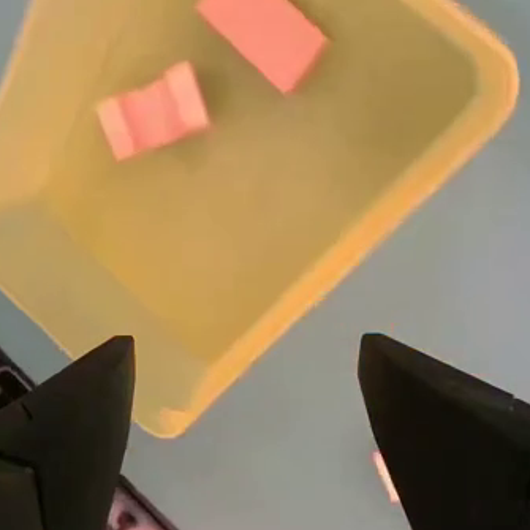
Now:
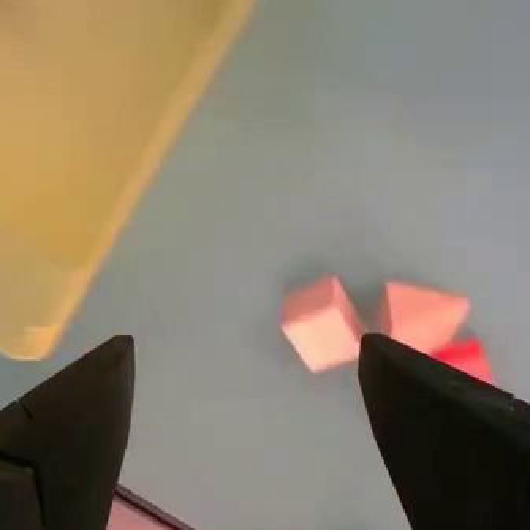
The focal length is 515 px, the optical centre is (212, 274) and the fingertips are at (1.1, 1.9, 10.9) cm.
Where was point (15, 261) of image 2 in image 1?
[162, 348]
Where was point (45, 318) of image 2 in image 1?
[179, 403]
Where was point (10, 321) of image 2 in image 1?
[152, 401]
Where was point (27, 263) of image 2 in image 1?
[171, 352]
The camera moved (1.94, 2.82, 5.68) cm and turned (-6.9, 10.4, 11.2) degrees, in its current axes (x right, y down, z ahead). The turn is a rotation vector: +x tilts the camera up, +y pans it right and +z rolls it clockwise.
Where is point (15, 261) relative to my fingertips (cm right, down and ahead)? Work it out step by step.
Same point in image 1: (162, 348)
Lens distortion: small
With the camera's turn undone = (162, 348) rotated by (6.9, -10.4, -11.2) degrees = (76, 305)
Shift in x = 76 - 15 = 61 px
Pixels from centre = 76 - 212 = -136 px
Depth = (focal length * move right - pixels from centre * move ahead) / shift = (515 * 1.94 - (-136) * 5.68) / 61 = (999.1 - (-772.48)) / 61 = 1771.58 / 61 = 29.0 cm
Right of the camera = (x - centre x) * depth / focal length = (15 - 212) * 29.0 / 515 = -11.1 cm
Down from the camera = (y - centre y) * depth / focal length = (261 - 274) * 29.0 / 515 = -0.7 cm
From the fingertips = (right, down, depth) - fingertips = (-11.1, -0.7, 29.0) - (1.1, 1.9, 10.9) = (-12.2, -2.6, 18.1) cm
Would closing now pinch that exact spot? no
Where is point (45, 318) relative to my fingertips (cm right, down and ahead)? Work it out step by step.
Same point in image 1: (179, 403)
Lens distortion: small
With the camera's turn undone = (179, 403) rotated by (6.9, -10.4, -11.2) degrees = (105, 354)
Shift in x = 105 - 45 = 60 px
Pixels from centre = 105 - 212 = -107 px
Depth = (focal length * move right - pixels from centre * move ahead) / shift = (515 * 1.94 - (-107) * 5.68) / 60 = (999.1 - (-607.76)) / 60 = 1606.86 / 60 = 26.8 cm
Right of the camera = (x - centre x) * depth / focal length = (45 - 212) * 26.8 / 515 = -8.7 cm
Down from the camera = (y - centre y) * depth / focal length = (318 - 274) * 26.8 / 515 = 2.3 cm
From the fingertips = (right, down, depth) - fingertips = (-8.7, 2.3, 26.8) - (1.1, 1.9, 10.9) = (-9.8, 0.4, 15.9) cm
Would closing now pinch that exact spot? no
